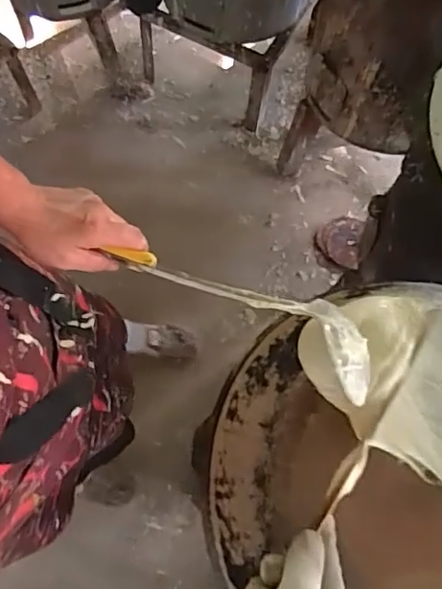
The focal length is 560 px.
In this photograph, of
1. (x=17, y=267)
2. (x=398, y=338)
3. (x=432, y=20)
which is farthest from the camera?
(x=432, y=20)

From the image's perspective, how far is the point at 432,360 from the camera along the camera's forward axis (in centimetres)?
59.1

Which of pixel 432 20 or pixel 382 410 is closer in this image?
pixel 382 410

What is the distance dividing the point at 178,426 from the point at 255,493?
2.746 feet

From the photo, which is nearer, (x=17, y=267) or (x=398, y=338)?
(x=17, y=267)

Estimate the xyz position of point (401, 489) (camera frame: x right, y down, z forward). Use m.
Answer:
(0.158, 0.169, 0.562)

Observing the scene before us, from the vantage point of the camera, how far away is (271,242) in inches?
60.16

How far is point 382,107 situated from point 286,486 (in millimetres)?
782

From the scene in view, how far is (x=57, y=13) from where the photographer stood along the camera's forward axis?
1.31m

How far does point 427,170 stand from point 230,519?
0.45 m

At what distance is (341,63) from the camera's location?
3.452 ft

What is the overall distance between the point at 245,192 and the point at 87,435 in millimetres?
1030

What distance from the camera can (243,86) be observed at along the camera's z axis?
1.61 m

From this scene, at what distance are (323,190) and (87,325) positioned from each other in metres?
1.07

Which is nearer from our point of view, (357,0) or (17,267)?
(17,267)

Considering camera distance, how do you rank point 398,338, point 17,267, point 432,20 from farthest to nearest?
point 432,20
point 398,338
point 17,267

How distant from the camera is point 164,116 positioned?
1637 mm

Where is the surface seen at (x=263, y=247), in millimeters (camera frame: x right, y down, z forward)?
(109, -140, 1537)

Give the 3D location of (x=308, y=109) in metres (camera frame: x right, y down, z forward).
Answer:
(0.202, -0.441, 1.281)

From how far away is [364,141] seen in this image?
1203 millimetres

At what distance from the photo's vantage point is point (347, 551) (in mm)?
545

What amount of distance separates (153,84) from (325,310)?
134.6 cm

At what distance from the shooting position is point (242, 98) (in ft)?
5.27
